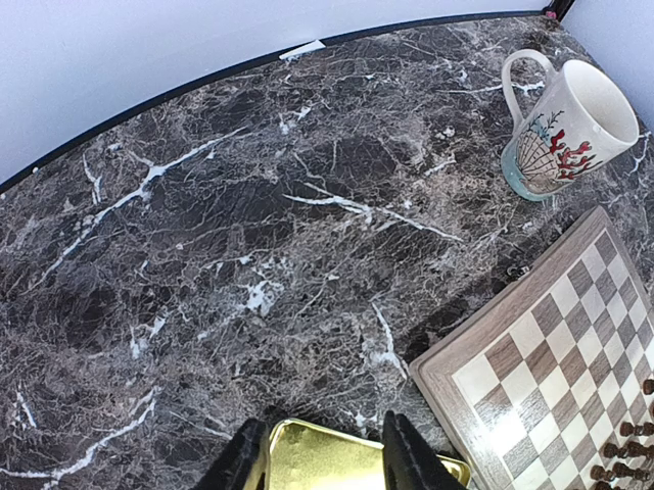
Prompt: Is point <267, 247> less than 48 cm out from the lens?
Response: Yes

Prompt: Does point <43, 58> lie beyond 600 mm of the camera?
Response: No

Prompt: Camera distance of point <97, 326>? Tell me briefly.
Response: Point <97, 326> appears at a camera distance of 26.5 cm.

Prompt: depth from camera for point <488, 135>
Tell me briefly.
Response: The distance between the lens and point <488, 135> is 35.6 cm.

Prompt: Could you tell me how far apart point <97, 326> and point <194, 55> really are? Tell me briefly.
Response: The distance from point <97, 326> to point <194, 55> is 30.2 cm.

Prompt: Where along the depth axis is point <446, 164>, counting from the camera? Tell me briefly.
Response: The z-distance from the camera to point <446, 164> is 33.8 cm.

